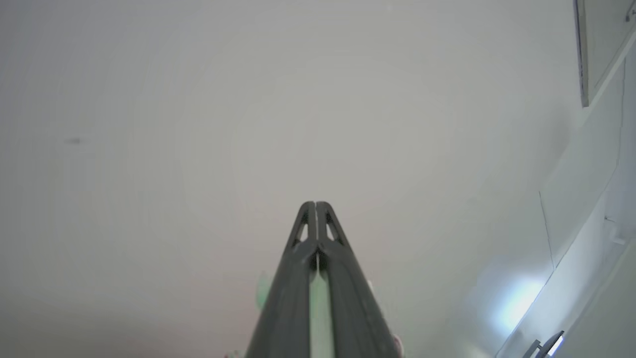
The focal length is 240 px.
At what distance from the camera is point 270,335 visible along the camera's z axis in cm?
5.2
